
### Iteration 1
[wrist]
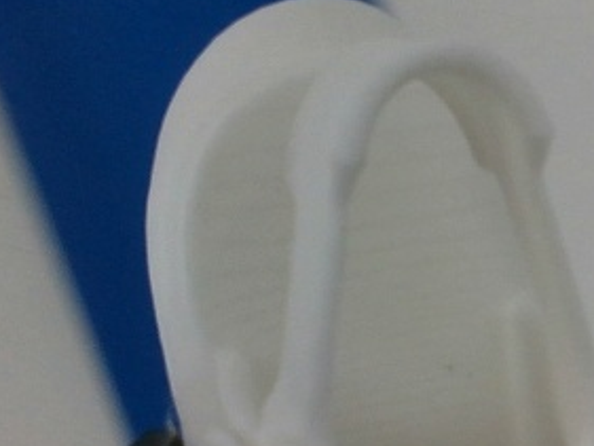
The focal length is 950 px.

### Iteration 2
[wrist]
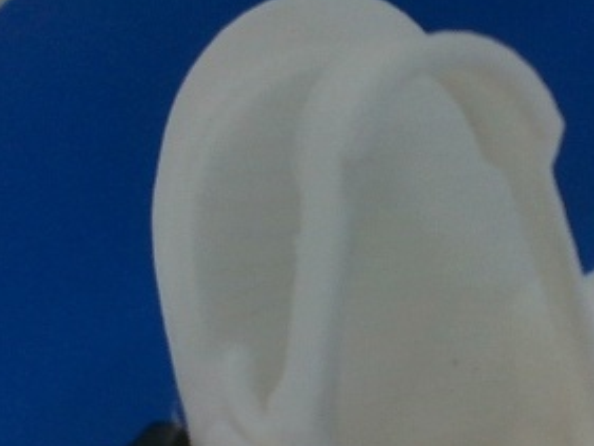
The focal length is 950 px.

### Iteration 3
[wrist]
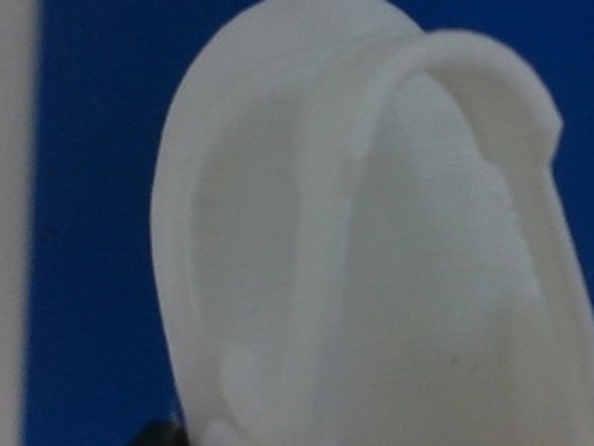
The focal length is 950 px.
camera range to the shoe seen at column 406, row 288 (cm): 13
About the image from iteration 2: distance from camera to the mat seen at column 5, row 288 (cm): 20
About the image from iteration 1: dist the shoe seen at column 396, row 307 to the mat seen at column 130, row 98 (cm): 13
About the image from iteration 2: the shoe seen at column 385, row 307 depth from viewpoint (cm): 11
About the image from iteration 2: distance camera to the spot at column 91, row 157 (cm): 19
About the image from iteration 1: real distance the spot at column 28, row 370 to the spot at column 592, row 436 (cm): 14
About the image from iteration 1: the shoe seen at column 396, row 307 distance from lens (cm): 13
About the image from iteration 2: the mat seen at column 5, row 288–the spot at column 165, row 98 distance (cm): 5
